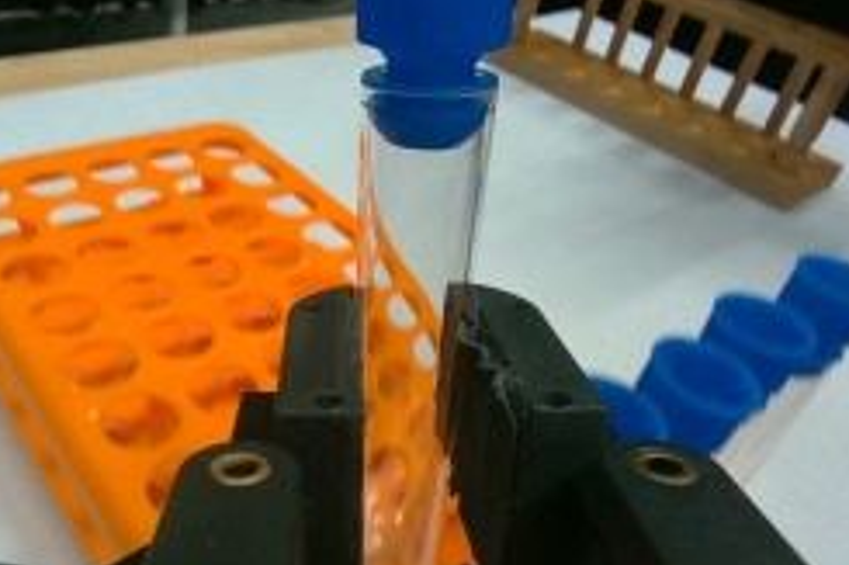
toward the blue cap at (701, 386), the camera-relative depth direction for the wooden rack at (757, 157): closer
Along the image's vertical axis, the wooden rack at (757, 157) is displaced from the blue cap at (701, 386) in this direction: up.
